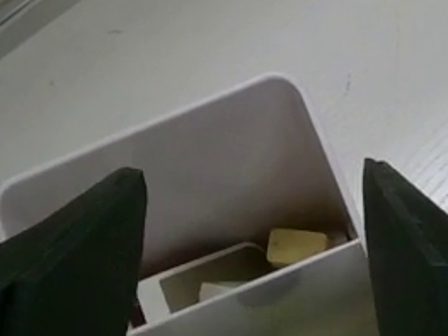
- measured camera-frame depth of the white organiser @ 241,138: 21 centimetres
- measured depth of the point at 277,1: 36 centimetres
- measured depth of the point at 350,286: 22 centimetres
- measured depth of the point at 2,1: 43 centimetres
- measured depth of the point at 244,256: 28 centimetres
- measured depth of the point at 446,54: 32 centimetres
